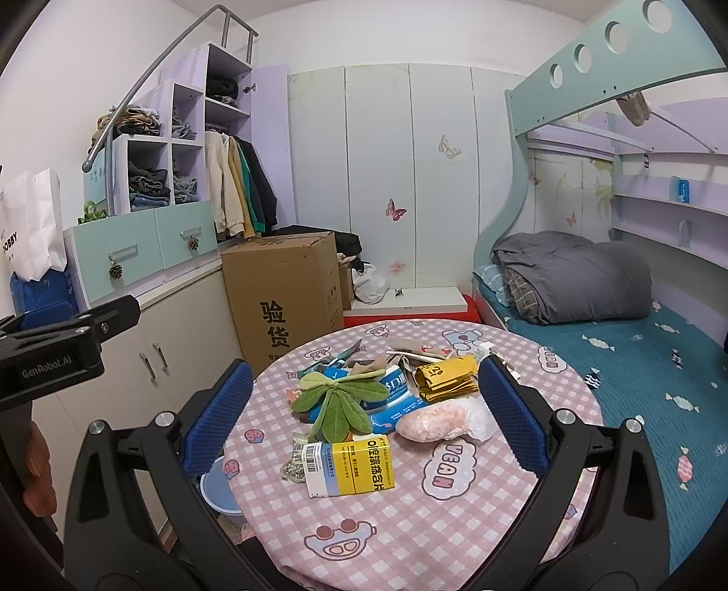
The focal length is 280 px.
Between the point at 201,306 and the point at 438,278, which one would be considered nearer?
the point at 201,306

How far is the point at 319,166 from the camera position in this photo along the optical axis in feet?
5.335

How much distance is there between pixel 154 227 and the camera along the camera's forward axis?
2.690ft

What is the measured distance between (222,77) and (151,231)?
115.4cm

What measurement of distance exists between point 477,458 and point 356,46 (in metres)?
2.053

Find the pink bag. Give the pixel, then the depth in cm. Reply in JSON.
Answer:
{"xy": [432, 423], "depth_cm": 28.5}

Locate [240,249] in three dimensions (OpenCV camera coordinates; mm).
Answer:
(-526, -125, 1101)

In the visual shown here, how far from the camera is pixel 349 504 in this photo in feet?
0.737

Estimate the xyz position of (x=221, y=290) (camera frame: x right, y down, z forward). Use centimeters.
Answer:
(-64.0, 5.1, 113.3)

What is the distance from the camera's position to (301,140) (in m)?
1.584

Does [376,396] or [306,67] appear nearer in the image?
[376,396]

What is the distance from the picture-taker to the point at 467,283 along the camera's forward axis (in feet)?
5.748

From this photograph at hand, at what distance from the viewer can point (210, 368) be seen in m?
1.009

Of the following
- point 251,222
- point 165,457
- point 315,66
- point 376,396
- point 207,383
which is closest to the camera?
point 165,457

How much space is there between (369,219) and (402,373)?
1374mm

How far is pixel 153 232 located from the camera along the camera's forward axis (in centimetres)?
81.4

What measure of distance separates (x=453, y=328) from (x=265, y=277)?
2.595 feet

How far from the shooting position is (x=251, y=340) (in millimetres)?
1205

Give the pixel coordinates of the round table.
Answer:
(409, 536)
